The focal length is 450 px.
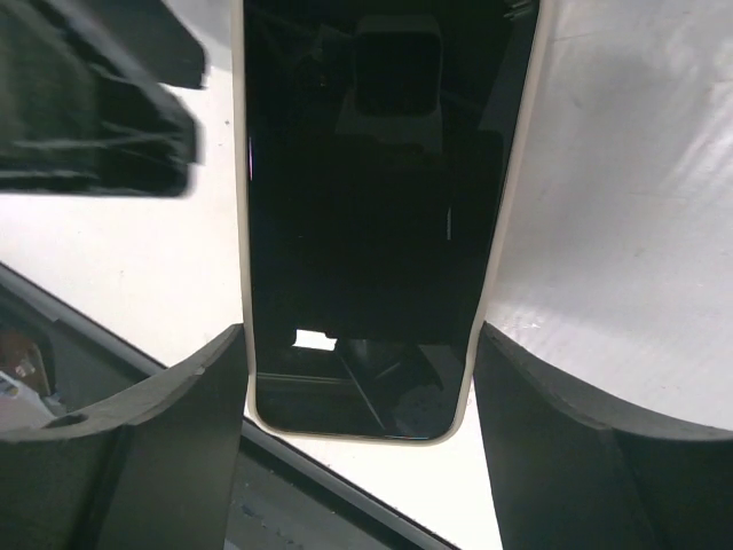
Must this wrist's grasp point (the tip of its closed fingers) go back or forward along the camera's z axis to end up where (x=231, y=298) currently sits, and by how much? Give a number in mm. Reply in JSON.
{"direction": "forward", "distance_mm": 72}

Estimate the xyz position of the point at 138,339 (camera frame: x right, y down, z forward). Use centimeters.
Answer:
(-14.4, 3.7, 27.8)

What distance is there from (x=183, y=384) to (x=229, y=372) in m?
0.03

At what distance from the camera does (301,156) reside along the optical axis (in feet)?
0.39

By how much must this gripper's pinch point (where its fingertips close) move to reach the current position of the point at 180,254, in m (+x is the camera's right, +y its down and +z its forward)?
(-0.092, -0.030, 0.072)

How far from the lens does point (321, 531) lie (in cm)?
28.9

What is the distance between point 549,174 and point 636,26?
0.04 metres

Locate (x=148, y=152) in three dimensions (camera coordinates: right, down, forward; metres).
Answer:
(-0.031, -0.018, 0.063)

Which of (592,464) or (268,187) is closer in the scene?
(592,464)

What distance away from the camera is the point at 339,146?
0.385 feet

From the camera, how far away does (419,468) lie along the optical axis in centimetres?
22.5

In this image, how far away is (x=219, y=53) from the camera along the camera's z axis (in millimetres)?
159

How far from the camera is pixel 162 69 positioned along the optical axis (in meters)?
0.14

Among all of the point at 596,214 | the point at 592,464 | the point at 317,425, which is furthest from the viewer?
the point at 317,425

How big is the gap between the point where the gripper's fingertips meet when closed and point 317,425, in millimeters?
36

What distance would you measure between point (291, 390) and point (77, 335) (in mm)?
237

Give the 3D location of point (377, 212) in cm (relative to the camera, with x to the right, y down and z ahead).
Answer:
(0.3, -1.9, 12.4)

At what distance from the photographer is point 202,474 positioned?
0.325 ft

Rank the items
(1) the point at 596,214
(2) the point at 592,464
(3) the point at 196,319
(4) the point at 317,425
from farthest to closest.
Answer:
(3) the point at 196,319, (4) the point at 317,425, (1) the point at 596,214, (2) the point at 592,464

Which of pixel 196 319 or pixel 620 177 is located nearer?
pixel 620 177

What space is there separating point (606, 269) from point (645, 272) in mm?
11

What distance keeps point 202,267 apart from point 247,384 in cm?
9.8

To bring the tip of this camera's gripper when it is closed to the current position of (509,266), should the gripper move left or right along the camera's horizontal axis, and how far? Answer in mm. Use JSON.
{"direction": "right", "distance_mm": 50}

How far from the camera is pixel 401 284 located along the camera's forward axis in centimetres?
13.4

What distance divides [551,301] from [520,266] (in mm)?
17

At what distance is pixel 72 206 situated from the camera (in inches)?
9.44

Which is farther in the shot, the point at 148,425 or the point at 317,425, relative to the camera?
the point at 317,425
